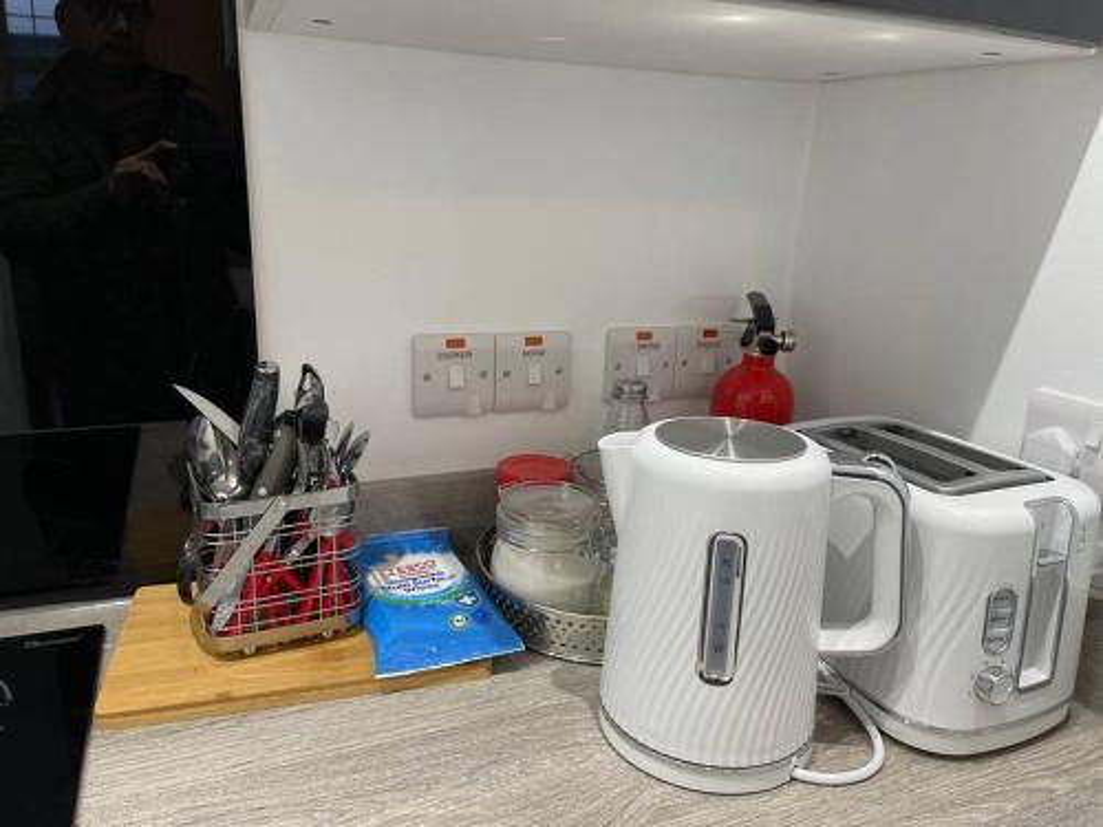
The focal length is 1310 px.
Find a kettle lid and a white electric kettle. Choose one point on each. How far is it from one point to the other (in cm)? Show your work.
Kettle lid: pixel (731, 439), depth ≈ 87.4 cm
White electric kettle: pixel (731, 598), depth ≈ 84.3 cm
Gap in the image plane ≈ 10.1 cm
Depth gap = 87.4 - 84.3 = 3.1 cm
Straight-line distance = √(gap in the image plane² + depth gap²) = √(10.1² + 3.1²) = 10.6 cm
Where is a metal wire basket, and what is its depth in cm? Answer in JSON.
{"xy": [274, 572], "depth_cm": 97.1}
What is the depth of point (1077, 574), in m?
0.911
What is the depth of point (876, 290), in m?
1.178
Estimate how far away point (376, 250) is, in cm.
109.4
